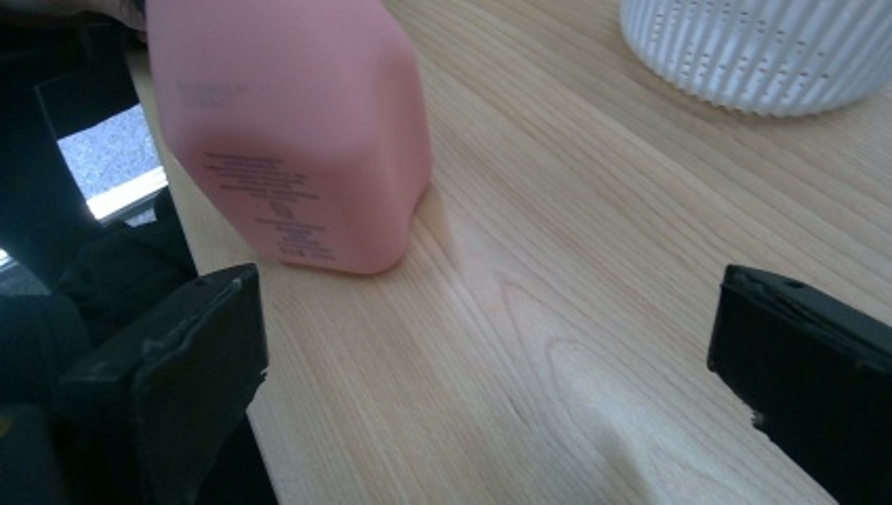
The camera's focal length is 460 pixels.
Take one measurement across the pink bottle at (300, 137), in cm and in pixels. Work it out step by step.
Actual size ~ 8.7 cm
Edge pixels: (165, 137), (428, 137)
Size in the image = 428 - 165 = 263 px
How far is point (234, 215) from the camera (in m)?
0.16
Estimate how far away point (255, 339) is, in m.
0.08
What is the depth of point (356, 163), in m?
0.13
